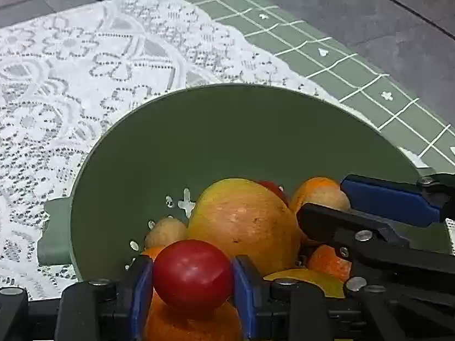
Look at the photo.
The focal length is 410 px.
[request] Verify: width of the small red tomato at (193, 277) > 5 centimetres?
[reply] nope
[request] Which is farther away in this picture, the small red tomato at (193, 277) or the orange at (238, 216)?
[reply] the orange
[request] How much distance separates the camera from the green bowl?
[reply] about 25.6 centimetres
